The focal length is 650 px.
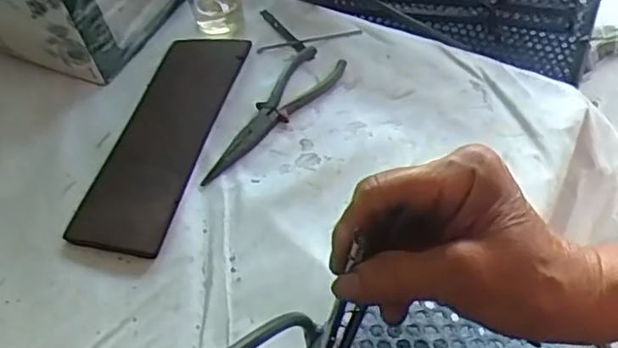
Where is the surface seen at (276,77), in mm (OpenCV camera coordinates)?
(-33, -96, 646)

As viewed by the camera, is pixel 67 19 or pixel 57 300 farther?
pixel 67 19

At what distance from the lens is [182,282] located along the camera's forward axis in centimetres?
50.7

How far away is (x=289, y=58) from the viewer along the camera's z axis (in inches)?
26.30

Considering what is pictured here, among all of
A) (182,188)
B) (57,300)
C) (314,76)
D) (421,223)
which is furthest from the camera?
(314,76)

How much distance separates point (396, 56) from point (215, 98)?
186 mm

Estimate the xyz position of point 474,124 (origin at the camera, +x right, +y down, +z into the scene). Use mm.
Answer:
(150, -45, 584)

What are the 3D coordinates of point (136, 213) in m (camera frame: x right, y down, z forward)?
(-0.143, 0.033, 0.534)

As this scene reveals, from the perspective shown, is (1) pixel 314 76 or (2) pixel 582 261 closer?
(2) pixel 582 261

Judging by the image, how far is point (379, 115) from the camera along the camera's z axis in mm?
602

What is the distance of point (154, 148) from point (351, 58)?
0.714 feet

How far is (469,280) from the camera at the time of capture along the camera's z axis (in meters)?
0.266

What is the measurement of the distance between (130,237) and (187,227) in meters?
0.046

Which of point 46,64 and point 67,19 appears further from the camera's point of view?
point 46,64

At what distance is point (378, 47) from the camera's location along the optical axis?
658 millimetres

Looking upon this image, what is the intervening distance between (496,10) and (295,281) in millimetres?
442

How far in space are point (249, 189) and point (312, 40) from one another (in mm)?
205

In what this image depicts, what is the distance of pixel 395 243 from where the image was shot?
0.275 metres

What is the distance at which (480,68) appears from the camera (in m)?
0.637

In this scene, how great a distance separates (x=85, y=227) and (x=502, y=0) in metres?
0.512

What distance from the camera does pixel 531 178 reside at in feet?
1.763

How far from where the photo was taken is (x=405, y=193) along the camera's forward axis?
0.897 ft

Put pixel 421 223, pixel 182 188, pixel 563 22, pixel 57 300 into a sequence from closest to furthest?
pixel 421 223 → pixel 57 300 → pixel 182 188 → pixel 563 22
